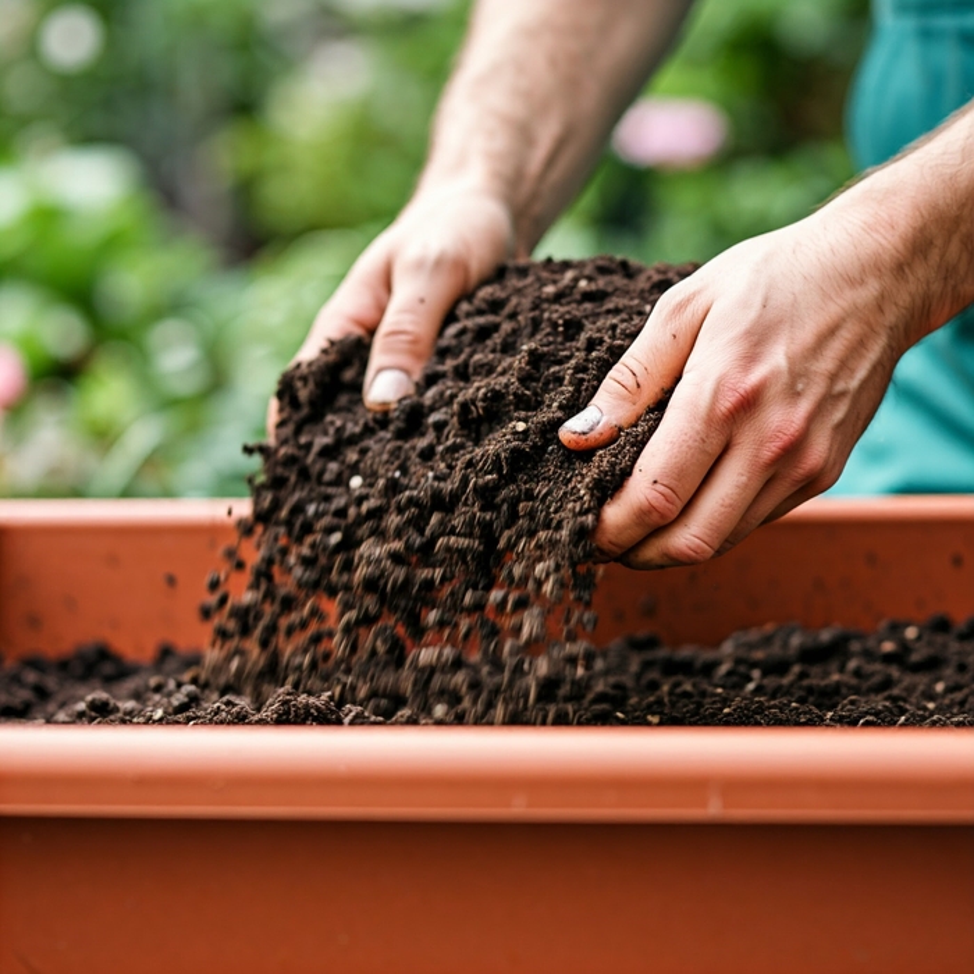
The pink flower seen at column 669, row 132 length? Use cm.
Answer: Along its longest axis, the pink flower seen at column 669, row 132 measures 10 cm.
